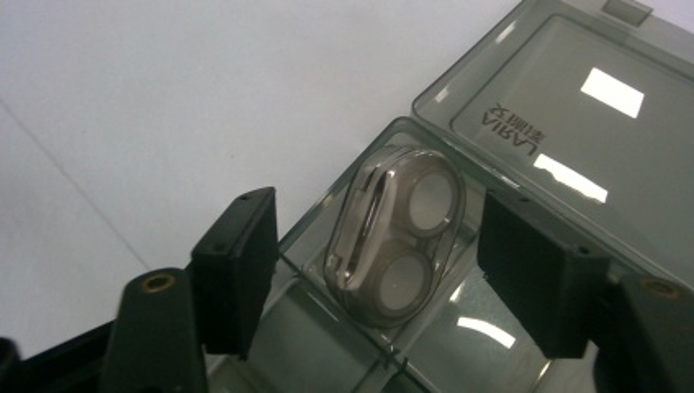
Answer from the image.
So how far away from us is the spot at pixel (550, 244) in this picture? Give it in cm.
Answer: About 7.3 cm.
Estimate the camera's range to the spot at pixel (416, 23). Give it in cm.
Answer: About 19.3 cm.
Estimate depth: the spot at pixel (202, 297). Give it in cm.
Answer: About 7.0 cm.
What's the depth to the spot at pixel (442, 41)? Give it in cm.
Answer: About 18.9 cm.
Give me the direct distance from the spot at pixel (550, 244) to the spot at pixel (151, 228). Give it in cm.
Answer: About 15.5 cm.
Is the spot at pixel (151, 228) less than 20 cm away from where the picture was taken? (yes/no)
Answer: Yes.
